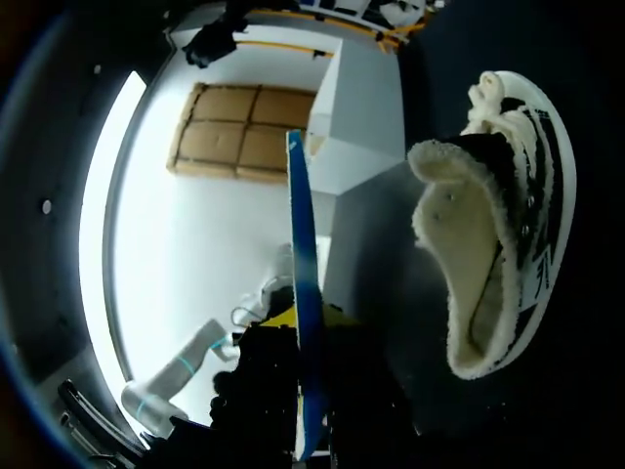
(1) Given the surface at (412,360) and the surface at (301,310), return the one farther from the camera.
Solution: The surface at (412,360).
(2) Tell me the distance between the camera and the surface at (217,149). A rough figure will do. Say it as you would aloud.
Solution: One hundred twenty-nine centimetres.
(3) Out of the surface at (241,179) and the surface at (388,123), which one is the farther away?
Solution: The surface at (241,179).
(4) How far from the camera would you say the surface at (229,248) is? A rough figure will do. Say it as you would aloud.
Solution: One hundred forty-four centimetres.
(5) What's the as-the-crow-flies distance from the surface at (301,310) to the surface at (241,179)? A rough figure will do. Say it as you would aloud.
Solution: One hundred forty-eight centimetres.
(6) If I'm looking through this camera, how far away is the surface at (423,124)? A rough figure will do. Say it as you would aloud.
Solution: Twenty-seven centimetres.
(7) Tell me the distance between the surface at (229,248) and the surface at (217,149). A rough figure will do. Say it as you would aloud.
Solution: Seventy-three centimetres.
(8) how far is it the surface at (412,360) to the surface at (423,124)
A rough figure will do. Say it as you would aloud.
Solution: Thirty-five centimetres.
